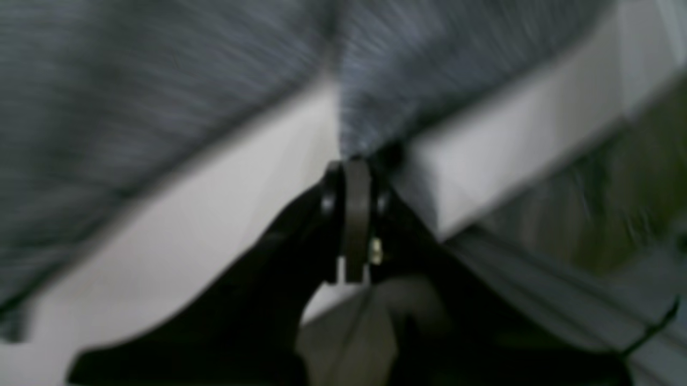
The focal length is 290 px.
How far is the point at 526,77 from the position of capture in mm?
166

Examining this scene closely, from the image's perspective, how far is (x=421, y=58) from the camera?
0.14 m

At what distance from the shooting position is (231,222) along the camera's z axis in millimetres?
155

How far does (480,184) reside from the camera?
0.583ft

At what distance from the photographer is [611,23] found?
169 millimetres

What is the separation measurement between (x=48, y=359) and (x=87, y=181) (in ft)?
0.35

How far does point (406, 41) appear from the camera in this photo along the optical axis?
14.0cm

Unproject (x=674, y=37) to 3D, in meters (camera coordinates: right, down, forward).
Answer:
(0.208, -0.101, 0.180)

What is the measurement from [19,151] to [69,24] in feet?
0.20

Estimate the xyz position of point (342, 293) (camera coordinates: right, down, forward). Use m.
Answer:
(-0.004, 0.061, 0.181)

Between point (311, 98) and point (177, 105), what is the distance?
62 millimetres

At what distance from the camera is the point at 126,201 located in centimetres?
14.2

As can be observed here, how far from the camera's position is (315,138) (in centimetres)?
15.2

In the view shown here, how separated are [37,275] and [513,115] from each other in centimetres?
26.9

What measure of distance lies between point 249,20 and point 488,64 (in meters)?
0.12

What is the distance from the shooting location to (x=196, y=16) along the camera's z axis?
0.13 meters

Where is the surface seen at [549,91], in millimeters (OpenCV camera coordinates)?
(119, -62, 171)

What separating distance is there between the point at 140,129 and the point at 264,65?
0.07 meters
